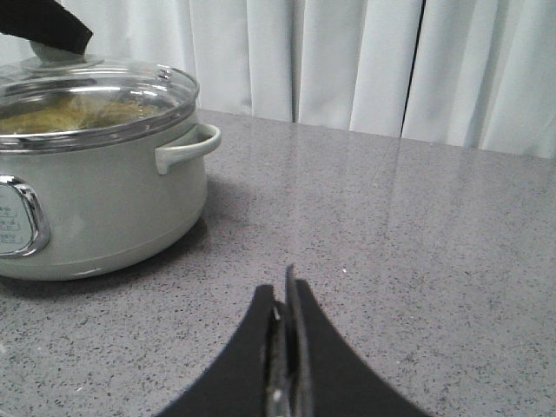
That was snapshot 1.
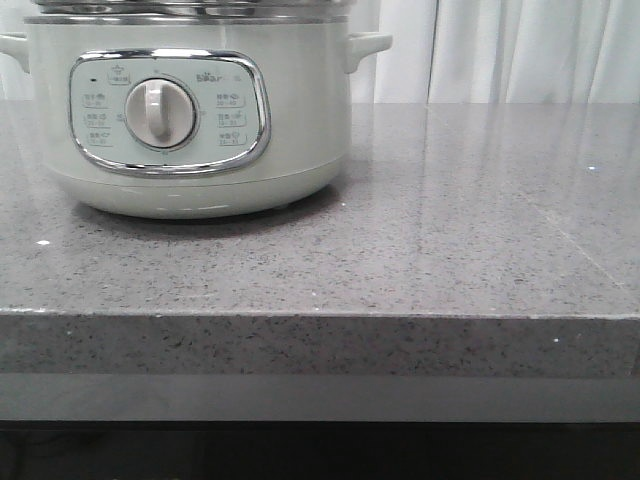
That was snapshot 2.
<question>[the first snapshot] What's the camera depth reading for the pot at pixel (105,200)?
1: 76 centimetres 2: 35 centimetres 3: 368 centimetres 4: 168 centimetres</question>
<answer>2</answer>
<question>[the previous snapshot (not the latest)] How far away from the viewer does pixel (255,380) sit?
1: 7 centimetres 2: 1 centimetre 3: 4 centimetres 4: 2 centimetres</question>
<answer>1</answer>
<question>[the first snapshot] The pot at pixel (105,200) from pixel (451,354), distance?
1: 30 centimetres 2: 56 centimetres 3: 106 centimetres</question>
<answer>1</answer>
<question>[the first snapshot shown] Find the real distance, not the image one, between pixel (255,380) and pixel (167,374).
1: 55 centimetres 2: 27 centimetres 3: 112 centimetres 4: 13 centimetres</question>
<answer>2</answer>
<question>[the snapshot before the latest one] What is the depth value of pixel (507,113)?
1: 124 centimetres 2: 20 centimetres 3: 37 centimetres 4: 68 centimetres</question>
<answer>4</answer>
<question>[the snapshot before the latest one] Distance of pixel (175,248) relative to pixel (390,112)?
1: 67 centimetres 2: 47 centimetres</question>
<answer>2</answer>
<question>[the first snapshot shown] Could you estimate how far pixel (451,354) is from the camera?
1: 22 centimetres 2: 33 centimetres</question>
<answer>2</answer>
